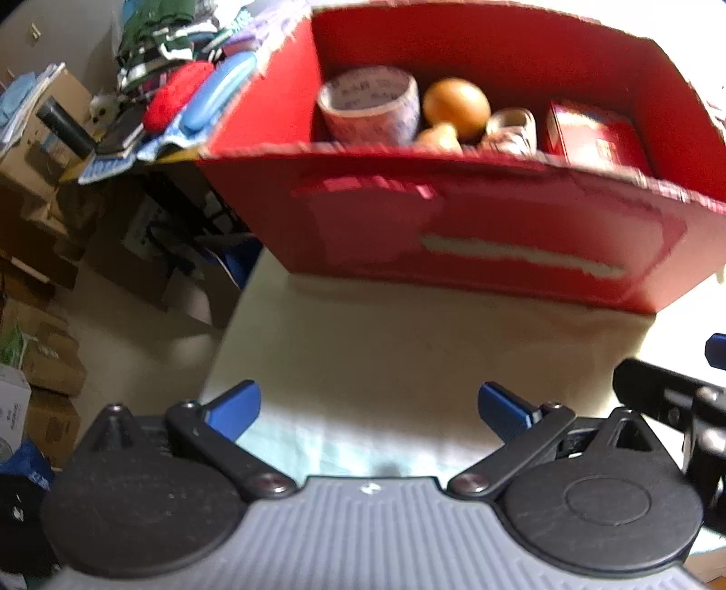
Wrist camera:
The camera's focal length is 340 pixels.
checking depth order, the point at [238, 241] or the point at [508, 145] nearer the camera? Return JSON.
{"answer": "point at [508, 145]"}
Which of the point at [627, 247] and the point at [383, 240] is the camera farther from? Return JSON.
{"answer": "point at [383, 240]"}
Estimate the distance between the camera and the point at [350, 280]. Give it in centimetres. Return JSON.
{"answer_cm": 25.3}
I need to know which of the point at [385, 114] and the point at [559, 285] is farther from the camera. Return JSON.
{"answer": "point at [385, 114]"}
